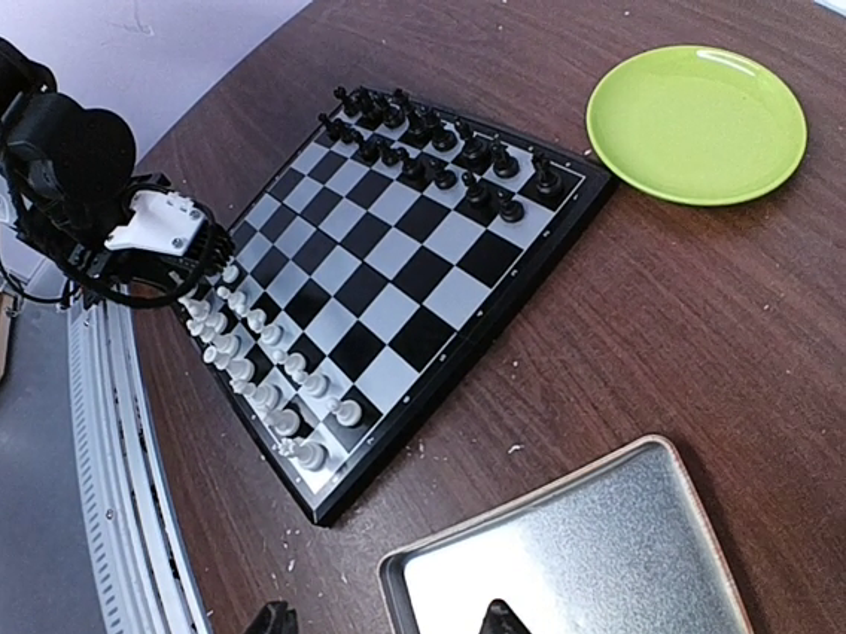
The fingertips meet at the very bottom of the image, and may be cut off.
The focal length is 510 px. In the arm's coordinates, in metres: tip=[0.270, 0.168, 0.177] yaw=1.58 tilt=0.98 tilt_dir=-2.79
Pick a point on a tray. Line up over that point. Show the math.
Tray: at (609, 564)
Where the gripper would land: (538, 599)
Error right in the image ≈ 0.038 m
Error up in the image ≈ 0.013 m
Image right, in the arm's axes = (cos(yaw), sin(yaw)) = (cos(1.58), sin(1.58)) = (-0.009, 1.000)
Image up, in the arm's axes = (-sin(yaw), cos(yaw)) = (-1.000, -0.009)
Move = error right · image right + error up · image up = 0.038 · (-0.009, 1.000) + 0.013 · (-1.000, -0.009) = (-0.013, 0.038) m
Goal = tip + move = (0.270, 0.168) + (-0.013, 0.038) = (0.257, 0.206) m
Length of the move = √((-0.013)² + 0.038²) = 0.040 m
Lined up before moving (within 0.02 m)? 0.040 ≥ 0.02, so no
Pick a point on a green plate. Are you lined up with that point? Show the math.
Green plate: at (694, 125)
Where the gripper would land: (538, 599)
Error right in the image ≈ 0.160 m
Error up in the image ≈ 0.259 m
Image right, in the arm's axes = (cos(yaw), sin(yaw)) = (cos(1.58), sin(1.58)) = (-0.009, 1.000)
Image up, in the arm's axes = (-sin(yaw), cos(yaw)) = (-1.000, -0.009)
Move = error right · image right + error up · image up = 0.160 · (-0.009, 1.000) + 0.259 · (-1.000, -0.009) = (-0.260, 0.158) m
Goal = tip + move = (0.270, 0.168) + (-0.260, 0.158) = (0.010, 0.326) m
Length of the move = √((-0.260)² + 0.158²) = 0.304 m
Lined up (within 0.02 m)? 0.304 ≥ 0.02, so no
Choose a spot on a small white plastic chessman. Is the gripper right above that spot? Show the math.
Small white plastic chessman: at (347, 412)
Where the gripper would land: (538, 599)
Error right in the image ≈ -0.098 m
Error up in the image ≈ 0.115 m
Image right, in the arm's axes = (cos(yaw), sin(yaw)) = (cos(1.58), sin(1.58)) = (-0.009, 1.000)
Image up, in the arm's axes = (-sin(yaw), cos(yaw)) = (-1.000, -0.009)
Move = error right · image right + error up · image up = -0.098 · (-0.009, 1.000) + 0.115 · (-1.000, -0.009) = (-0.114, -0.099) m
Goal = tip + move = (0.270, 0.168) + (-0.114, -0.099) = (0.156, 0.069) m
Length of the move = √((-0.114)² + (-0.099)²) = 0.151 m
Lined up (within 0.02 m)? 0.151 ≥ 0.02, so no
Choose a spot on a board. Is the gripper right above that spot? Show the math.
Board: at (387, 279)
Where the gripper would land: (538, 599)
Error right in the image ≈ -0.068 m
Error up in the image ≈ 0.202 m
Image right, in the arm's axes = (cos(yaw), sin(yaw)) = (cos(1.58), sin(1.58)) = (-0.009, 1.000)
Image up, in the arm's axes = (-sin(yaw), cos(yaw)) = (-1.000, -0.009)
Move = error right · image right + error up · image up = -0.068 · (-0.009, 1.000) + 0.202 · (-1.000, -0.009) = (-0.201, -0.070) m
Goal = tip + move = (0.270, 0.168) + (-0.201, -0.070) = (0.069, 0.098) m
Length of the move = √((-0.201)² + (-0.070)²) = 0.213 m
Lined up (within 0.02 m)? 0.213 ≥ 0.02, so no
